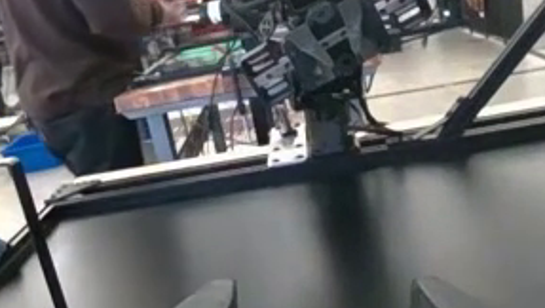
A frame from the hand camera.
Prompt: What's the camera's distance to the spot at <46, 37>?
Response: Roughly 141.3 centimeters.

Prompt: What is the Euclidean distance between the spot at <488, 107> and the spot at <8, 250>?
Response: Roughly 60.8 centimeters.

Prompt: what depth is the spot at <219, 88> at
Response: Roughly 182.9 centimeters.

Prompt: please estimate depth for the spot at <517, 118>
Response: Roughly 75.7 centimeters.

